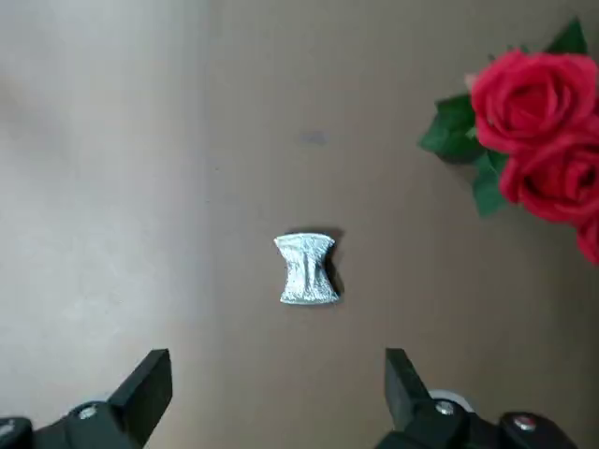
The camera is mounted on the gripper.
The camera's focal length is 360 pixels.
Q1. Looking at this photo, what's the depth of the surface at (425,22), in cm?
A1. 53.4 centimetres

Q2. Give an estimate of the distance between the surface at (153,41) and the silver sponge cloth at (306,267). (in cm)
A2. 42.4 centimetres

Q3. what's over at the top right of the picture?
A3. red roses with green leaves

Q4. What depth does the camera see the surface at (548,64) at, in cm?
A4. 21.3 centimetres

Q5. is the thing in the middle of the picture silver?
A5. yes, it's silver

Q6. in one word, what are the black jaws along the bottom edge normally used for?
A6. gripping

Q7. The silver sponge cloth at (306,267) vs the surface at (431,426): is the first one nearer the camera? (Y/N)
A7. N

